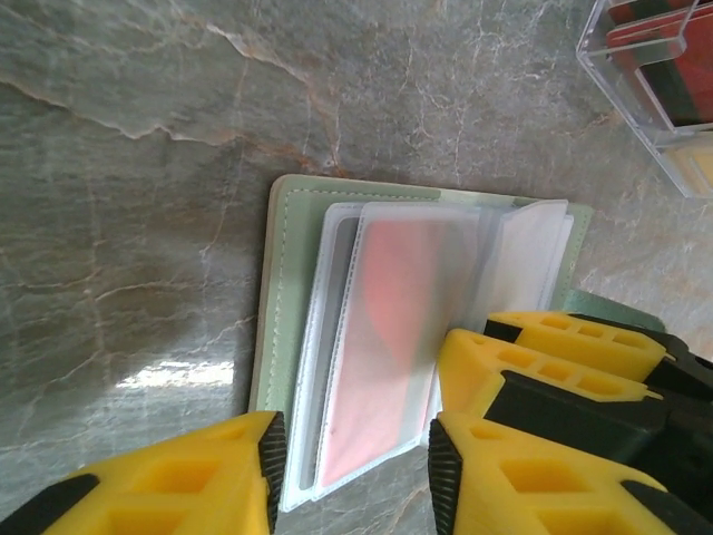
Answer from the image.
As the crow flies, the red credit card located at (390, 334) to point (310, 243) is 43 millimeters.
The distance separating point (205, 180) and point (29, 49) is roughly 35 millimeters.
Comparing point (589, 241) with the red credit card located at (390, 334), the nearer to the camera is the red credit card located at (390, 334).
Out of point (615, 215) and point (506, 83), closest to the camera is point (506, 83).
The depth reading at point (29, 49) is 69 millimeters.
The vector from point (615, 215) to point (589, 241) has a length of 25 millimeters.
